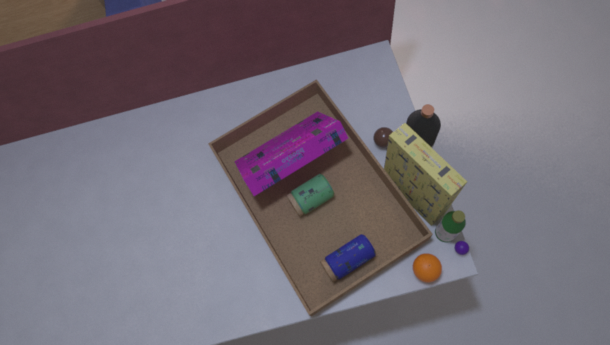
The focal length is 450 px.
The distance between the camera and the ball at <462, 247> comes out to 4.1 ft.
The box at <290, 151> has a depth from the camera of 4.0 ft.
From the camera, the surface at <273, 118> is more distant than the jar at <348, 257> by 0.8 ft.
By my estimate, the bottle at <450, 226> is 3.8 ft from the camera.
The z-distance from the camera to the surface at <398, 205> is 4.4 ft.
